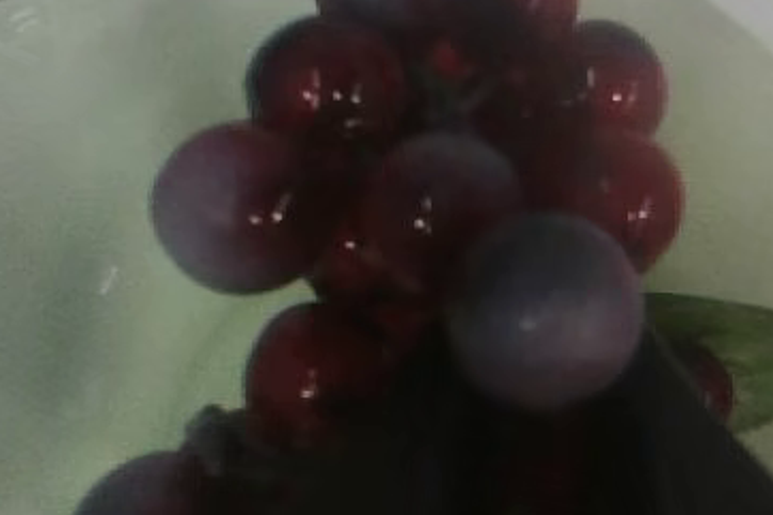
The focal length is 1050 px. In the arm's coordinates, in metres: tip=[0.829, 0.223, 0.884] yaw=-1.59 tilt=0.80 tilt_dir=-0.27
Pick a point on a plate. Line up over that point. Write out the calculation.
Plate: at (22, 342)
Spot straight below the gripper: (395, 472)
Offset right in the picture ≈ -0.073 m
Offset up in the picture ≈ 0.020 m
Picture right, in the arm's axes = (cos(yaw), sin(yaw)) = (cos(-1.59), sin(-1.59)) = (-0.019, -1.000)
Picture up, in the arm's axes = (-sin(yaw), cos(yaw)) = (1.000, -0.019)
Move = offset right × picture right + offset up × picture up = -0.073 × (-0.019, -1.000) + 0.020 × (1.000, -0.019) = (0.021, 0.073) m
Goal = tip + move = (0.829, 0.223) + (0.021, 0.073) = (0.850, 0.296) m
Distance to move = √(0.021² + 0.073²) = 0.076 m
Already lined up (within 0.02 m)? 0.076 ≥ 0.02, so no
